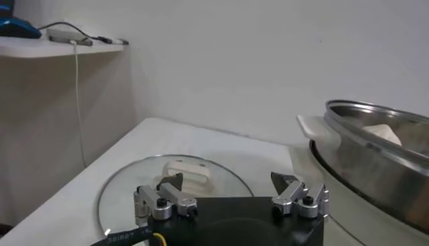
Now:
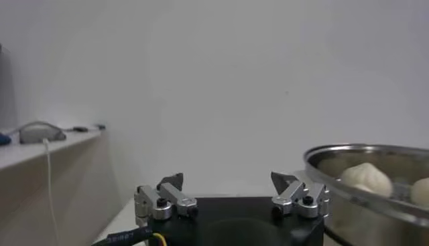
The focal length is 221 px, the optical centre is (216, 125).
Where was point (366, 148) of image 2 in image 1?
[389, 112]
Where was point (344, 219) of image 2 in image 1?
[351, 162]
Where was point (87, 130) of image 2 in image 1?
[111, 42]
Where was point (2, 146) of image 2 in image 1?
[33, 39]
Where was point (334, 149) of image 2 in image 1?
[356, 105]
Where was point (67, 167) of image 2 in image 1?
[89, 76]
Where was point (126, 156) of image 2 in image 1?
[146, 76]
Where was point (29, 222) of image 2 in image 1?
[54, 121]
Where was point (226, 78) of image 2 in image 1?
[261, 12]
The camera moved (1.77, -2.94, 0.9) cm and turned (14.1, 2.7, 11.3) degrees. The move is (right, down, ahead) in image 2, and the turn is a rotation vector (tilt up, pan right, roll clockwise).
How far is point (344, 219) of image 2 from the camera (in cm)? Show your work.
Match in image 1: (351, 162)
Lens distortion: small
With the camera's turn undone = (351, 162) rotated by (-14.1, -2.7, -11.3) degrees = (355, 191)
Disparity in y = 191 - 219 = -28 px
Pixels from centre = 191 - 125 = 66 px
Depth = (focal length · move down - pixels from centre · move ahead) / disparity = (221 · (-2.94) - 66 · 0.9) / (-28) = (-649.74 - 59.4) / (-28) = -709.14 / (-28) = 25.3 cm
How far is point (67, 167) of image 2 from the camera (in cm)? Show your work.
Match in image 1: (89, 76)
Lens distortion: small
With the camera's turn undone = (89, 76) rotated by (-14.1, -2.7, -11.3) degrees = (74, 157)
Disparity in y = 157 - 167 = -10 px
Pixels from centre = 157 - 125 = 32 px
Depth = (focal length · move down - pixels from centre · move ahead) / disparity = (221 · (-2.94) - 32 · 0.9) / (-10) = (-649.74 - 28.8) / (-10) = -678.54 / (-10) = 67.9 cm
